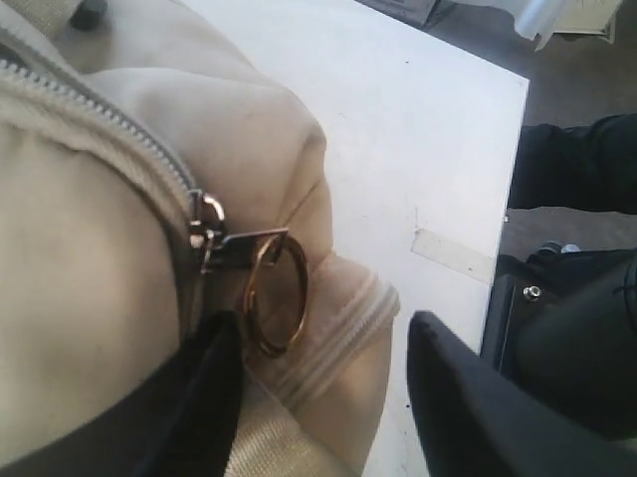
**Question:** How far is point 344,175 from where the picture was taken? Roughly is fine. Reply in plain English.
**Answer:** Point 344,175 sits 33 centimetres from the camera.

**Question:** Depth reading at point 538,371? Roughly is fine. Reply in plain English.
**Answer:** From where the picture was taken, point 538,371 is about 25 centimetres away.

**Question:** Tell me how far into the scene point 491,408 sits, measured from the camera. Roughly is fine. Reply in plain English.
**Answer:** The depth at point 491,408 is 8 centimetres.

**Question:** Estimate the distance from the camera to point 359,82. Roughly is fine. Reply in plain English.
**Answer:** Looking through the camera, point 359,82 is about 38 centimetres away.

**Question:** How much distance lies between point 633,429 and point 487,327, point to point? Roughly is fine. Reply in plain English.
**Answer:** A string stretched from point 633,429 to point 487,327 would measure 9 centimetres.

